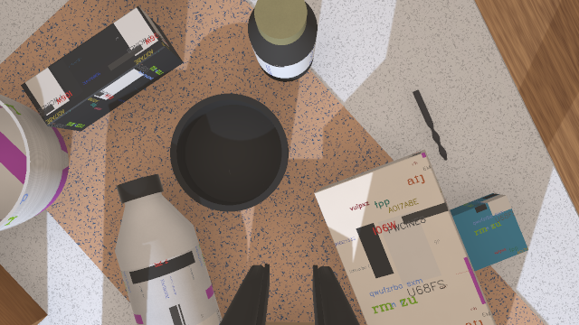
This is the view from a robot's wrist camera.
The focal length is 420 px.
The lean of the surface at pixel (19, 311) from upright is 0°.
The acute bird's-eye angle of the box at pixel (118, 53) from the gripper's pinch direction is 35°.
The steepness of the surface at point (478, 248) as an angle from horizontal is 0°.
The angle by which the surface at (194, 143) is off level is 0°.
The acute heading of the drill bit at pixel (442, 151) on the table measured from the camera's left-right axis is 66°.
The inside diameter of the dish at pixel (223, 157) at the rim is 7.6 cm.
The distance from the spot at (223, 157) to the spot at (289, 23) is 12.6 cm.
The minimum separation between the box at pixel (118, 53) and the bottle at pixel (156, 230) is 5.7 cm.
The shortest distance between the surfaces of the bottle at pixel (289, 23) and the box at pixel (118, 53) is 5.8 cm.
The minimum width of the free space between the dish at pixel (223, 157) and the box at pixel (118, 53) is 3.9 cm.
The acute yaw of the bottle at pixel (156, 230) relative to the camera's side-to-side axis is 73°.
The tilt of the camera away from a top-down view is 1°.
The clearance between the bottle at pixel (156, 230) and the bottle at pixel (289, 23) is 10.8 cm.
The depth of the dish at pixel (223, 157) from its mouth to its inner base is 2.2 cm.
